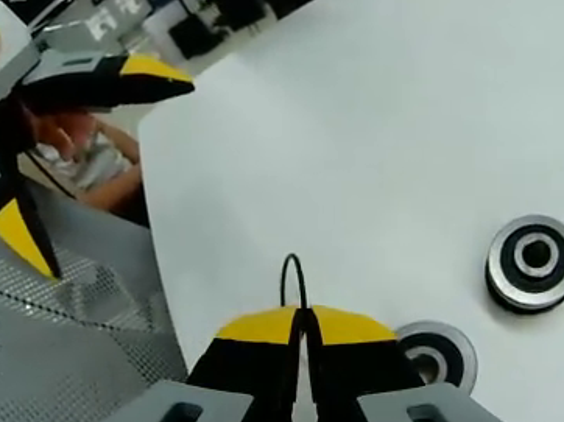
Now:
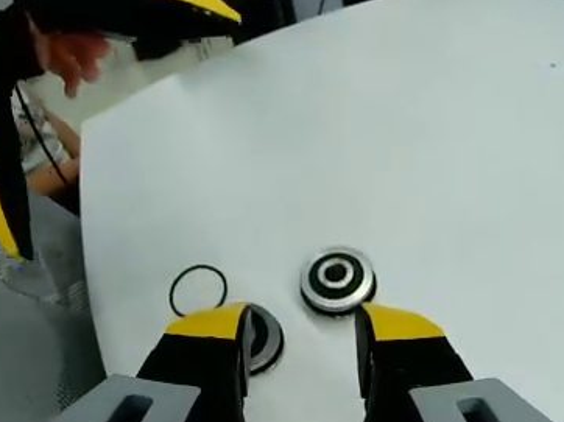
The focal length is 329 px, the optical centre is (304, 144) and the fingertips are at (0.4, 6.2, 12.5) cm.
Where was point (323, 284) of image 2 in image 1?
[521, 269]
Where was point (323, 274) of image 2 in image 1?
[520, 257]
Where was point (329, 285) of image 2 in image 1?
[530, 272]
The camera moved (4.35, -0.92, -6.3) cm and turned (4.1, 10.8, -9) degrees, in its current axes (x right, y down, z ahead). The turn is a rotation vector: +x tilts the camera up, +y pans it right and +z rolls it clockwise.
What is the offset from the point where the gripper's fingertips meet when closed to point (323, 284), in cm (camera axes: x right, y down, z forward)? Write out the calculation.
Same point in image 1: (521, 269)
Lens distortion: too large to triangulate
Estimated depth ≈ 16.9 cm
Right of the camera ≈ 1.0 cm
Down from the camera ≈ 7.7 cm
Offset = (right, down, depth) - fingertips = (1.0, 7.7, 16.9) - (0.4, 6.2, 12.5) = (0.6, 1.5, 4.4) cm
Between the fingers? no
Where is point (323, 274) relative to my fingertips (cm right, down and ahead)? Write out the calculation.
Same point in image 1: (520, 257)
Lens distortion: too large to triangulate
Estimated depth ≈ 17.3 cm
Right of the camera ≈ 1.0 cm
Down from the camera ≈ 7.3 cm
Offset = (right, down, depth) - fingertips = (1.0, 7.3, 17.3) - (0.4, 6.2, 12.5) = (0.6, 1.1, 4.8) cm
Between the fingers? no
